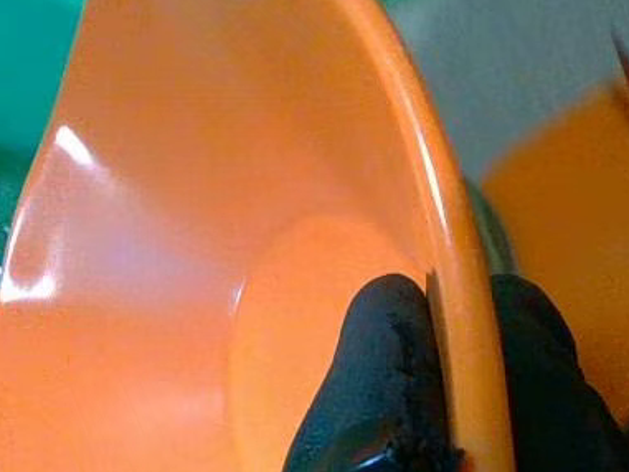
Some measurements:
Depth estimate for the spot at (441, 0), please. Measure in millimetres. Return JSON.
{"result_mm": 280}
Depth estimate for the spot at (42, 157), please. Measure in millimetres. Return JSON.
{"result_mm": 201}
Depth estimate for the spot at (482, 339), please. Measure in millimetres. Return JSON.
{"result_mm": 64}
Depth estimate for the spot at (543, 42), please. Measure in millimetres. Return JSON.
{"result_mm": 228}
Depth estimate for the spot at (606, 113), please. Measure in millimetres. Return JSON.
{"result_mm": 191}
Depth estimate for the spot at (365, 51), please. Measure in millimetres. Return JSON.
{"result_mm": 76}
